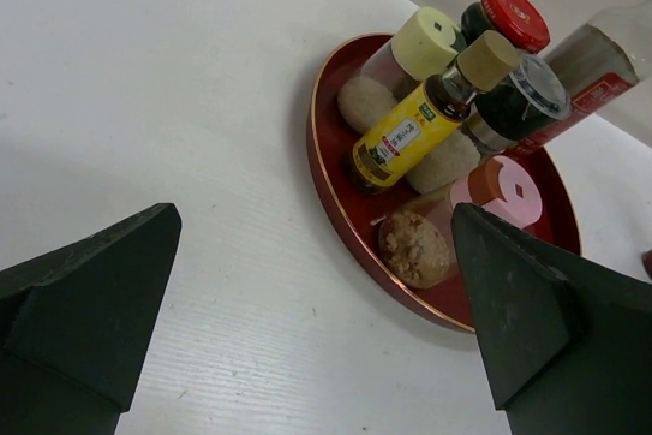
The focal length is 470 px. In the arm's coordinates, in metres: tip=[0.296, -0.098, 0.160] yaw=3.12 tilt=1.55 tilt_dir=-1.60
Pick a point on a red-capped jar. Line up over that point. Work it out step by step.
Red-capped jar: at (503, 11)
Going straight down, the gripper lands at: (178, 339)
Offset right in the image ≈ 0.156 m
Offset up in the image ≈ 0.225 m
Image right, in the arm's axes = (cos(yaw), sin(yaw)) = (cos(3.12), sin(3.12)) = (-1.000, 0.022)
Image up, in the arm's axes = (-sin(yaw), cos(yaw)) = (-0.022, -1.000)
Move = offset right · image right + offset up · image up = 0.156 · (-1.000, 0.022) + 0.225 · (-0.022, -1.000) = (-0.161, -0.222) m
Target = tip + move = (0.296, -0.098) + (-0.161, -0.222) = (0.135, -0.320) m
Distance to move = √((-0.161)² + (-0.222)²) = 0.274 m
Lined up already (within 0.02 m)? 0.274 ≥ 0.02, so no
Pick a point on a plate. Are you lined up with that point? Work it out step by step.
Plate: at (359, 206)
Going straight down, the gripper lands at: (178, 339)
Offset right in the image ≈ 0.115 m
Offset up in the image ≈ 0.116 m
Image right, in the arm's axes = (cos(yaw), sin(yaw)) = (cos(3.12), sin(3.12)) = (-1.000, 0.022)
Image up, in the arm's axes = (-sin(yaw), cos(yaw)) = (-0.022, -1.000)
Move = offset right · image right + offset up · image up = 0.115 · (-1.000, 0.022) + 0.116 · (-0.022, -1.000) = (-0.118, -0.113) m
Target = tip + move = (0.296, -0.098) + (-0.118, -0.113) = (0.178, -0.211) m
Distance to move = √((-0.118)² + (-0.113)²) = 0.163 m
Lined up (within 0.02 m)? 0.163 ≥ 0.02, so no
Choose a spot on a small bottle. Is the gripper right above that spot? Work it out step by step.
Small bottle: at (435, 109)
Going straight down, the gripper lands at: (178, 339)
Offset right in the image ≈ 0.105 m
Offset up in the image ≈ 0.130 m
Image right, in the arm's axes = (cos(yaw), sin(yaw)) = (cos(3.12), sin(3.12)) = (-1.000, 0.022)
Image up, in the arm's axes = (-sin(yaw), cos(yaw)) = (-0.022, -1.000)
Move = offset right · image right + offset up · image up = 0.105 · (-1.000, 0.022) + 0.130 · (-0.022, -1.000) = (-0.108, -0.128) m
Target = tip + move = (0.296, -0.098) + (-0.108, -0.128) = (0.188, -0.226) m
Distance to move = √((-0.108)² + (-0.128)²) = 0.167 m
Lined up (within 0.02 m)? 0.167 ≥ 0.02, so no
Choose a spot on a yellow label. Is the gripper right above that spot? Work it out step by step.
Yellow label: at (398, 143)
Going straight down, the gripper lands at: (178, 339)
Offset right in the image ≈ 0.106 m
Offset up in the image ≈ 0.131 m
Image right, in the arm's axes = (cos(yaw), sin(yaw)) = (cos(3.12), sin(3.12)) = (-1.000, 0.022)
Image up, in the arm's axes = (-sin(yaw), cos(yaw)) = (-0.022, -1.000)
Move = offset right · image right + offset up · image up = 0.106 · (-1.000, 0.022) + 0.131 · (-0.022, -1.000) = (-0.109, -0.129) m
Target = tip + move = (0.296, -0.098) + (-0.109, -0.129) = (0.187, -0.227) m
Distance to move = √((-0.109)² + (-0.129)²) = 0.169 m
Lined up (within 0.02 m)? 0.169 ≥ 0.02, so no
